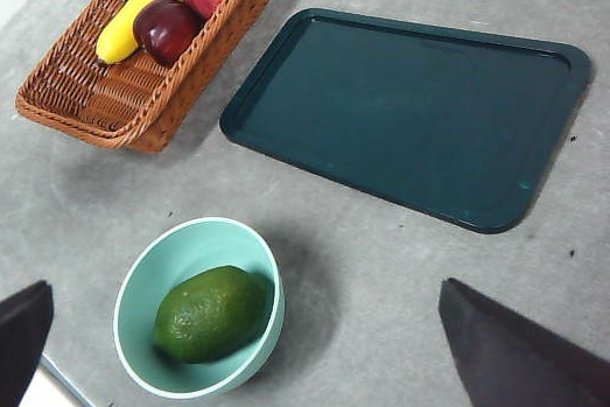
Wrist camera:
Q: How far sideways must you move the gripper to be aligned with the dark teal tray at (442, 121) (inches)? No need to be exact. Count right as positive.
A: 6
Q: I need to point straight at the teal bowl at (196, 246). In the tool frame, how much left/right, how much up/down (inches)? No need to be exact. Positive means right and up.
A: -1, -5
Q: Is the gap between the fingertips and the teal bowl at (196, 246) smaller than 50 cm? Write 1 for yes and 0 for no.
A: 1
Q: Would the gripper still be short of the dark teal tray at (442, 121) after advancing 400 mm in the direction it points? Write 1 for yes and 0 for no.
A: 0
